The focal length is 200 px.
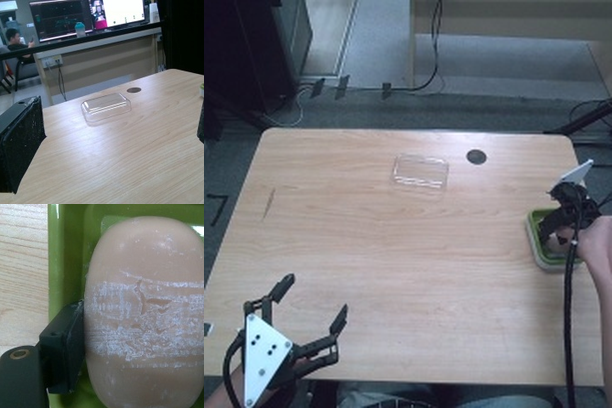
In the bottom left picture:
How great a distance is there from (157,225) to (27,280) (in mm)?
90

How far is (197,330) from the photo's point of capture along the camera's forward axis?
0.071 meters

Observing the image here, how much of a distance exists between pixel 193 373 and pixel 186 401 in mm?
12

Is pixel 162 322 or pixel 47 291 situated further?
pixel 47 291

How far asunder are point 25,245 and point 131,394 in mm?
104

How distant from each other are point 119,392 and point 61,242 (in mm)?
65

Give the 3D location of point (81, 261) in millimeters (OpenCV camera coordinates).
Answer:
(-10, -25, 113)

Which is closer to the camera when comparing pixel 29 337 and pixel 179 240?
pixel 179 240

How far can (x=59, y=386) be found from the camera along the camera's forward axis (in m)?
0.072

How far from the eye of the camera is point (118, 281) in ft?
0.232

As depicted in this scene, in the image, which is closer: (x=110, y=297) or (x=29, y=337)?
(x=110, y=297)

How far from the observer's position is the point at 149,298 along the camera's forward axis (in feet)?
0.224

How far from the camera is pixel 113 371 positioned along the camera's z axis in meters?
0.076

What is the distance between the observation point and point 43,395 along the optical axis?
53mm

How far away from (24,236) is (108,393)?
10.1 cm

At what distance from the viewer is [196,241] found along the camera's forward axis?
72mm

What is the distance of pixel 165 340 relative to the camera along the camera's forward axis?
0.231ft

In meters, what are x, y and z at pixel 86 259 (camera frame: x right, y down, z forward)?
(-0.008, -0.025, 0.111)

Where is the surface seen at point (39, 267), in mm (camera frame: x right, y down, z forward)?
(-37, -23, 128)

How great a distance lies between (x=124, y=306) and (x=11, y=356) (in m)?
0.040

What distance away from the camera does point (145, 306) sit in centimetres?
6.9
